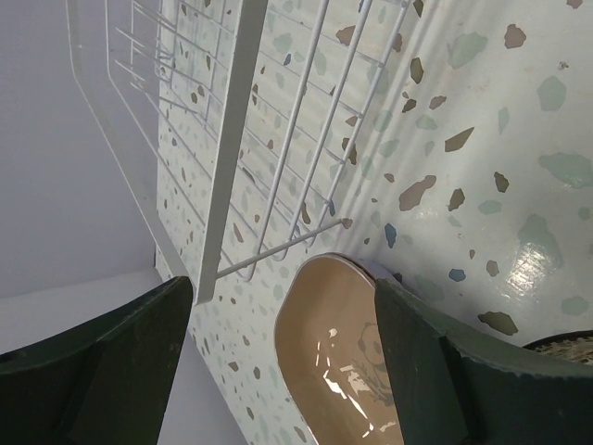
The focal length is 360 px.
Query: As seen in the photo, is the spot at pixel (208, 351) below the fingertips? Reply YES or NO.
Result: YES
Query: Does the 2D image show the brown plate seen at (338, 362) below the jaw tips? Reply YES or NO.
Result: YES
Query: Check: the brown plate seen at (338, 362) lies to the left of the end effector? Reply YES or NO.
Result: NO
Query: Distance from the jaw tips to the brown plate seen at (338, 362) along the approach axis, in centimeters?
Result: 2.6
